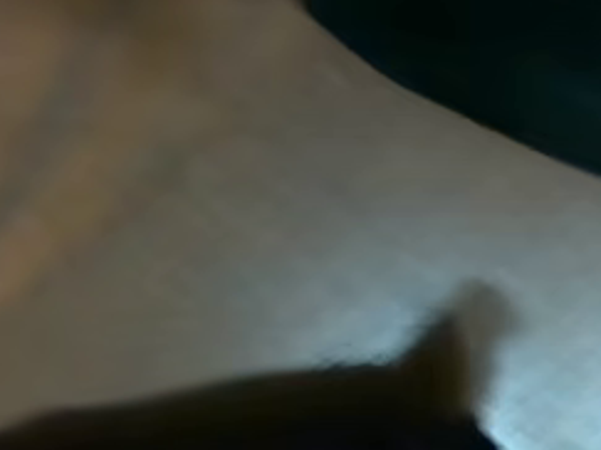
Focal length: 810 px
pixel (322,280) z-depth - 6.2 in
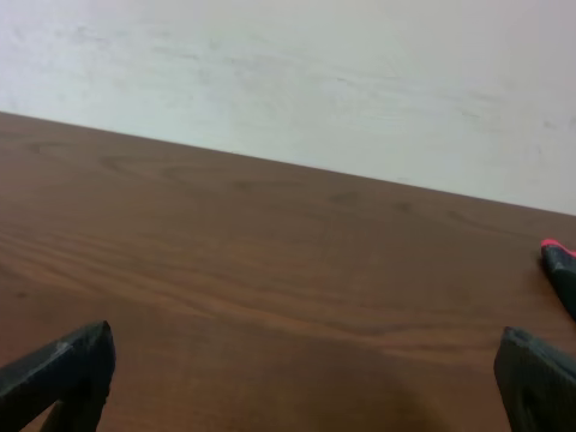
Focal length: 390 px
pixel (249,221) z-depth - 18.1 in
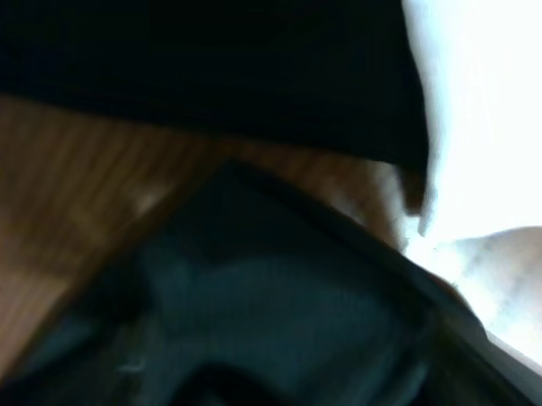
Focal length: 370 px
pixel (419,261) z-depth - 4.0 in
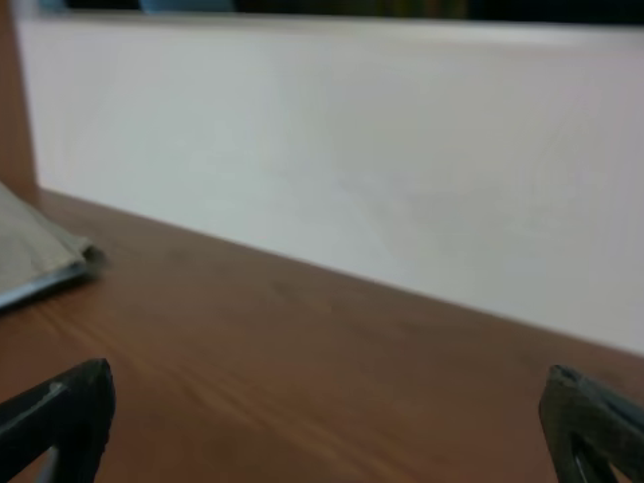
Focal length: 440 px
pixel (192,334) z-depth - 19.5 in
